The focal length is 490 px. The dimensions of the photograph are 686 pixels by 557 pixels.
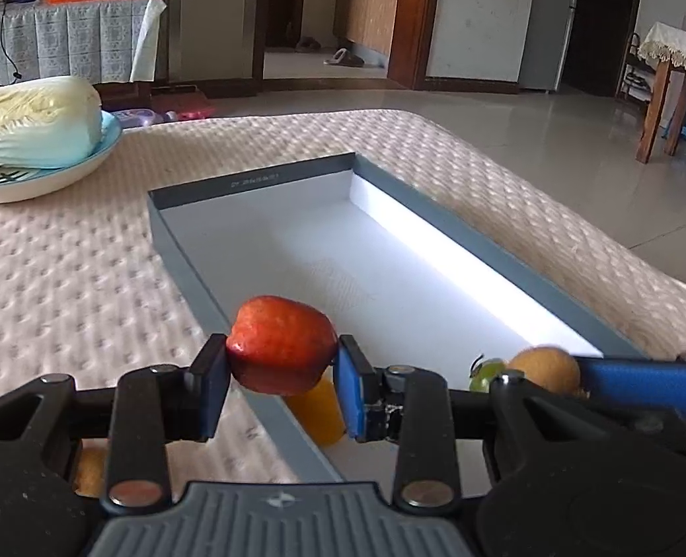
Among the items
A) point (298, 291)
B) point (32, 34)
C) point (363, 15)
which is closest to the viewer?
point (298, 291)

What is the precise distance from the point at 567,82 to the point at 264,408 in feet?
14.019

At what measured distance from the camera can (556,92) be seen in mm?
3382

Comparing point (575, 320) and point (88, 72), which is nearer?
point (575, 320)

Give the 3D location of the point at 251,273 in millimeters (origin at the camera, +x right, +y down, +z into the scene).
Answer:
(-58, -3, 311)

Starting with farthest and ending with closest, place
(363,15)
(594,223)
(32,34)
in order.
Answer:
(363,15) → (594,223) → (32,34)

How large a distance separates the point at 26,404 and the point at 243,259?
0.245 meters

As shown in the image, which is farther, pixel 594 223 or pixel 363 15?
pixel 363 15

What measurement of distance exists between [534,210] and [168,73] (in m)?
1.942

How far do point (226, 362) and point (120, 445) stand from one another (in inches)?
2.71

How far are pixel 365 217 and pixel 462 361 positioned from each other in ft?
0.524

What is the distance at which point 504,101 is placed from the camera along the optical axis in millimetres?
2858

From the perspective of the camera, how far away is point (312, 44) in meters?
3.305

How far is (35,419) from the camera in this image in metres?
0.072

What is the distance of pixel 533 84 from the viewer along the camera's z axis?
313.9cm

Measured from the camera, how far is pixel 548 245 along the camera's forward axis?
0.401 meters

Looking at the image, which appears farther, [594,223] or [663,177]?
[663,177]

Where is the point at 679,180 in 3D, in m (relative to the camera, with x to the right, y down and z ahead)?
(1.901, -0.483, 2.244)

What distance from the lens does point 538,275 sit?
0.280 m

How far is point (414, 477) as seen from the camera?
0.068 meters

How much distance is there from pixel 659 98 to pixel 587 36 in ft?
5.847

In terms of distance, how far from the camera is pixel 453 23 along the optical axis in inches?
98.75

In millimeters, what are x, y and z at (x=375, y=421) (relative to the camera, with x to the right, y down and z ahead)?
(8, 33, 111)
